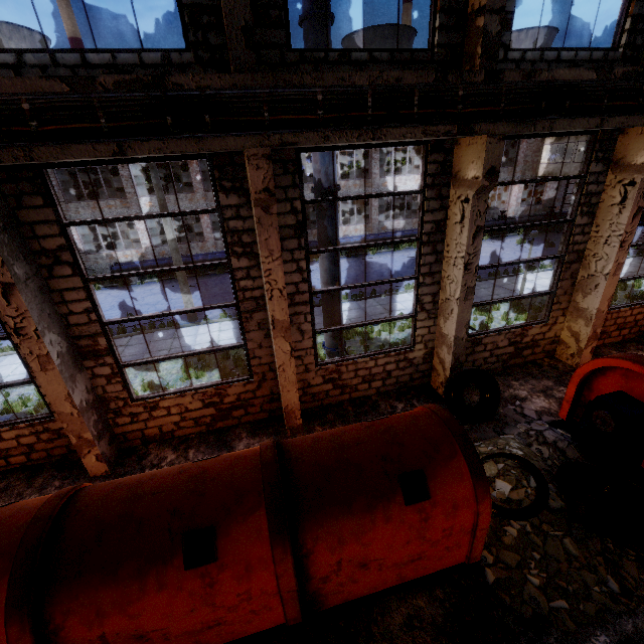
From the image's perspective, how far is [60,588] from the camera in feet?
12.5

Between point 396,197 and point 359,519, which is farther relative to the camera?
point 396,197

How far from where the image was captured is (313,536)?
4.34 m

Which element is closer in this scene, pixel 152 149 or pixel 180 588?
pixel 180 588

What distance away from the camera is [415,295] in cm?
842

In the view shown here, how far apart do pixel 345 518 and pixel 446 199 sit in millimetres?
6826

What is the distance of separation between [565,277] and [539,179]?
312cm

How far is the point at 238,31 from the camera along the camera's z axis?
197 inches

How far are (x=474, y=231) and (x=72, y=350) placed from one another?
8.96 m

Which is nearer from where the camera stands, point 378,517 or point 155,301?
point 378,517

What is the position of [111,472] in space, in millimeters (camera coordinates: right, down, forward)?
(-4856, 3466, 7418)

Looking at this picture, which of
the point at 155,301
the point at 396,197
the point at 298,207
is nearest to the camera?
the point at 298,207

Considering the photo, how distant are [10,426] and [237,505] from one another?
6498 millimetres

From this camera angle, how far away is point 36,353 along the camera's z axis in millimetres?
5945

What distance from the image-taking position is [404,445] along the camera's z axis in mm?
5027

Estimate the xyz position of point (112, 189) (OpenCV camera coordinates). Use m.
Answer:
(-19.69, -12.42, 30.22)

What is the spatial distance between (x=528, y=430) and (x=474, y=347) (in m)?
2.64

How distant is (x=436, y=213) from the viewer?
756 cm

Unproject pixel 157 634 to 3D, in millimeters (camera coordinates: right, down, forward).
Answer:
(-2120, 4025, 4148)

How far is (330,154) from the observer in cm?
741

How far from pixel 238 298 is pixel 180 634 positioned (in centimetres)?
555

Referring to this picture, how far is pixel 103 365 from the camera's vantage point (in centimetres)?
714

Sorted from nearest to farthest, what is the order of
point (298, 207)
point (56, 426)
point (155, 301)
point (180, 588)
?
point (180, 588) → point (298, 207) → point (56, 426) → point (155, 301)
